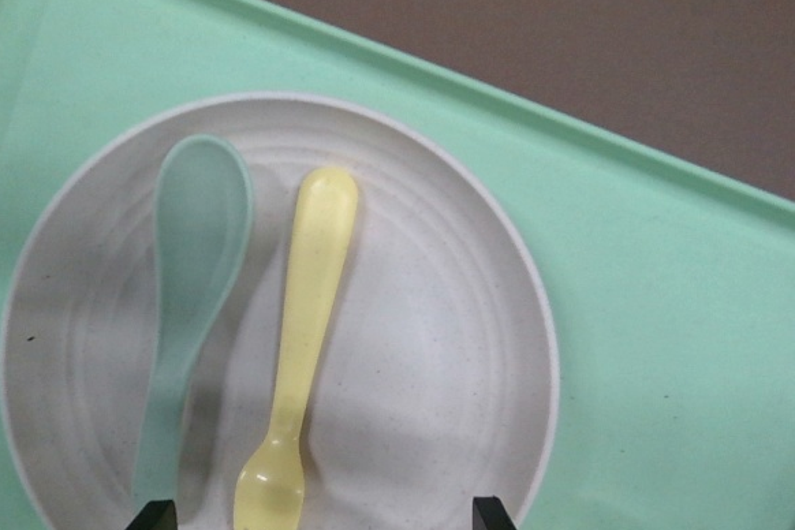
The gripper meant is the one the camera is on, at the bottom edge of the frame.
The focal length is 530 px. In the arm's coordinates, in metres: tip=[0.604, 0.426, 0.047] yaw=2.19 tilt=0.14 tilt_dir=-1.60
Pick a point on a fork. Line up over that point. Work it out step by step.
Fork: at (268, 497)
Spot straight below the gripper: (345, 469)
Error right in the image ≈ -0.027 m
Error up in the image ≈ -0.007 m
Image right, in the arm's axes = (cos(yaw), sin(yaw)) = (cos(2.19), sin(2.19)) = (-0.580, 0.814)
Image up, in the arm's axes = (-sin(yaw), cos(yaw)) = (-0.814, -0.580)
Move = error right * image right + error up * image up = -0.027 * (-0.580, 0.814) + (-0.007) * (-0.814, -0.580) = (0.021, -0.018) m
Goal = tip + move = (0.604, 0.426) + (0.021, -0.018) = (0.625, 0.408) m
Distance to move = sqrt(0.021^2 + (-0.018)^2) = 0.028 m
Lined up to begin with (within 0.02 m)? 0.028 >= 0.02, so no
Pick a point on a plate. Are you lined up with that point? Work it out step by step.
Plate: at (435, 402)
Spot straight below the gripper: (345, 469)
Error right in the image ≈ 0.035 m
Error up in the image ≈ 0.027 m
Image right, in the arm's axes = (cos(yaw), sin(yaw)) = (cos(2.19), sin(2.19)) = (-0.580, 0.814)
Image up, in the arm's axes = (-sin(yaw), cos(yaw)) = (-0.814, -0.580)
Move = error right * image right + error up * image up = 0.035 * (-0.580, 0.814) + 0.027 * (-0.814, -0.580) = (-0.042, 0.013) m
Goal = tip + move = (0.604, 0.426) + (-0.042, 0.013) = (0.562, 0.439) m
Distance to move = sqrt((-0.042)^2 + 0.013^2) = 0.044 m
Lined up (within 0.02 m)? 0.044 >= 0.02, so no
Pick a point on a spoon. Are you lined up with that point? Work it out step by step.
Spoon: at (204, 211)
Spot straight below the gripper: (345, 469)
Error right in the image ≈ -0.045 m
Error up in the image ≈ 0.099 m
Image right, in the arm's axes = (cos(yaw), sin(yaw)) = (cos(2.19), sin(2.19)) = (-0.580, 0.814)
Image up, in the arm's axes = (-sin(yaw), cos(yaw)) = (-0.814, -0.580)
Move = error right * image right + error up * image up = -0.045 * (-0.580, 0.814) + 0.099 * (-0.814, -0.580) = (-0.054, -0.094) m
Goal = tip + move = (0.604, 0.426) + (-0.054, -0.094) = (0.550, 0.332) m
Distance to move = sqrt((-0.054)^2 + (-0.094)^2) = 0.108 m
Lined up (within 0.02 m)? 0.108 >= 0.02, so no
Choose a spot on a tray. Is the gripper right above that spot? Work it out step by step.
Tray: at (665, 258)
Spot straight below the gripper: (345, 469)
Error right in the image ≈ 0.121 m
Error up in the image ≈ 0.081 m
Image right, in the arm's axes = (cos(yaw), sin(yaw)) = (cos(2.19), sin(2.19)) = (-0.580, 0.814)
Image up, in the arm's axes = (-sin(yaw), cos(yaw)) = (-0.814, -0.580)
Move = error right * image right + error up * image up = 0.121 * (-0.580, 0.814) + 0.081 * (-0.814, -0.580) = (-0.136, 0.052) m
Goal = tip + move = (0.604, 0.426) + (-0.136, 0.052) = (0.468, 0.478) m
Distance to move = sqrt((-0.136)^2 + 0.052^2) = 0.146 m
Lined up (within 0.02 m)? 0.146 >= 0.02, so no
